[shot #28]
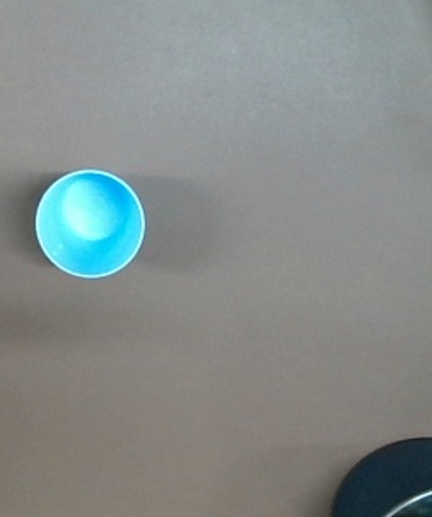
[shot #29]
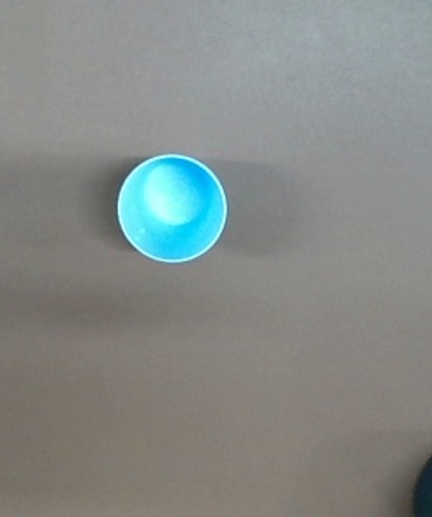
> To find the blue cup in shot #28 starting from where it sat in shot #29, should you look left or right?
Left
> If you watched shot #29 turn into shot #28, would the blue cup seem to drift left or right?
Left
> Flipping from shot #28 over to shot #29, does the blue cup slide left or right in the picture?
Right
